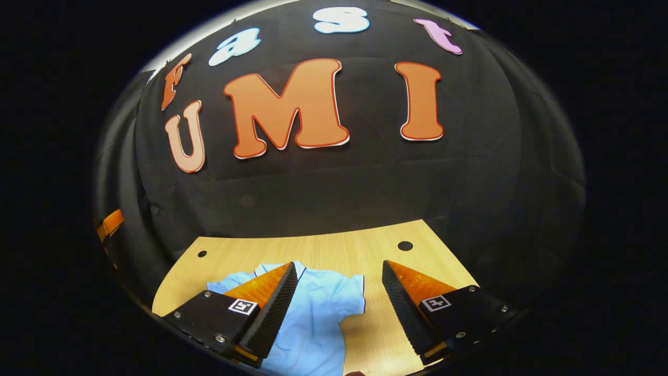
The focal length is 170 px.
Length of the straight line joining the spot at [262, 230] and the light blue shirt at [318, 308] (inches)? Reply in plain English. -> The light blue shirt at [318, 308] lies at a distance from the spot at [262, 230] of about 16.5 inches.
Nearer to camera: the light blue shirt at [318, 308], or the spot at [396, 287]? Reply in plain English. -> The light blue shirt at [318, 308] and the spot at [396, 287] differ in depth, and the closer of them is the spot at [396, 287].
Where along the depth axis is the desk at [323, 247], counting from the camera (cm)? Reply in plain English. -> Measured from the camera, the desk at [323, 247] is 54.5 centimetres away.
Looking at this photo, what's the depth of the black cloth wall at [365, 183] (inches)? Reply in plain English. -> In this image, the depth of the black cloth wall at [365, 183] is roughly 20.7 inches.
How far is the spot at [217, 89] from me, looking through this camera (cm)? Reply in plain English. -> The camera sees the spot at [217, 89] at a depth of 32.4 centimetres.
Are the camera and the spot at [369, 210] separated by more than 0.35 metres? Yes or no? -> Yes
